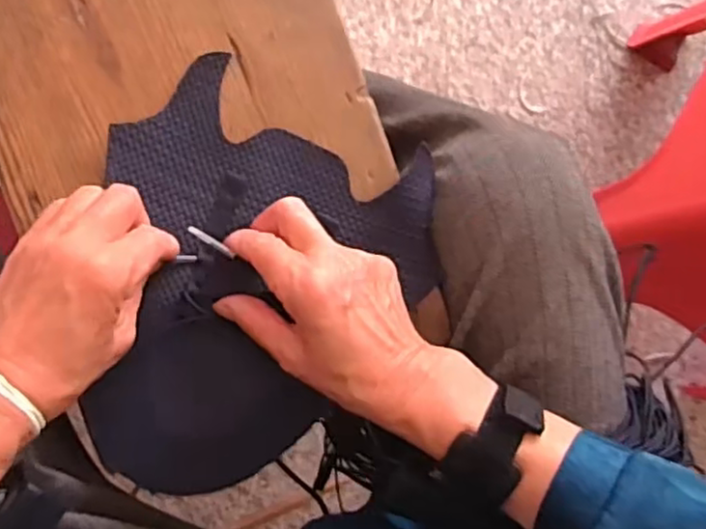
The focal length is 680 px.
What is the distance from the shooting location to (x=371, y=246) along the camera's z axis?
0.431m

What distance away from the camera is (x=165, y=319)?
0.403 metres

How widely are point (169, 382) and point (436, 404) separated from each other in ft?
0.529

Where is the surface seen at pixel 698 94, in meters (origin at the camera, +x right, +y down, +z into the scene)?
(0.326, -0.161, 0.653)

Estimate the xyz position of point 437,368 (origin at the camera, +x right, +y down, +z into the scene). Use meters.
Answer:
(0.045, 0.055, 0.362)

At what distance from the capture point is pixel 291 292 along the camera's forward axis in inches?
13.89

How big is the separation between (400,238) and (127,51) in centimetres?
20.5

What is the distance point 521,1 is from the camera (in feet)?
2.974

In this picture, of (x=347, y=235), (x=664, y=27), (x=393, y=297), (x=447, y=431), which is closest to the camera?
(x=447, y=431)

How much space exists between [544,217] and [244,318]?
183 mm

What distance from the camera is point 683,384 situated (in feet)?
2.983

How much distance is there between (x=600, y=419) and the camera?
425 millimetres

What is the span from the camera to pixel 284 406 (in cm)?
41.8

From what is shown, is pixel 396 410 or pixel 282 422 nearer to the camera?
pixel 396 410

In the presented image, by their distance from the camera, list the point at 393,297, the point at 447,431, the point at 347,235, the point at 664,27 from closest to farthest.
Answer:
the point at 447,431
the point at 393,297
the point at 347,235
the point at 664,27

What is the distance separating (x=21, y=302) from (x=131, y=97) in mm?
155

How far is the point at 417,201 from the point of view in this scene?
431 mm

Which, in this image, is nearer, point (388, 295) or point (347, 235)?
point (388, 295)

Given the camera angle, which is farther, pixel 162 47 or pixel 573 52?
pixel 573 52

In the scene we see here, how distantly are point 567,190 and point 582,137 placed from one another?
1.777 feet

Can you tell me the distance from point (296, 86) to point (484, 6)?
55.4cm

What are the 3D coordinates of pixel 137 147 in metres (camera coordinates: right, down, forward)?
(-0.130, -0.071, 0.407)

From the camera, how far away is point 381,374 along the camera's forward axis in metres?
0.356
